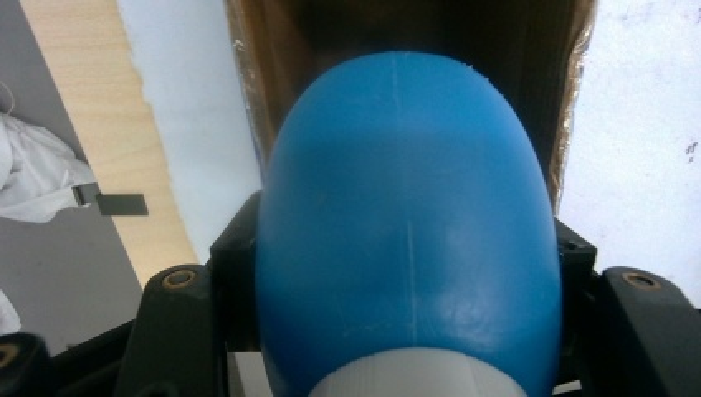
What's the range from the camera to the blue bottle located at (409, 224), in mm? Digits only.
64

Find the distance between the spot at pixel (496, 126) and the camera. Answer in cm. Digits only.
7.4

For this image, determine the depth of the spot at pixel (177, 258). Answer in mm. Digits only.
344

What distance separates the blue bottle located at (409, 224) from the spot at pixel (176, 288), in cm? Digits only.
4.7

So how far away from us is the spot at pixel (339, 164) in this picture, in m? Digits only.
0.069

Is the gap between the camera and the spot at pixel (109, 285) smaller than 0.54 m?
no

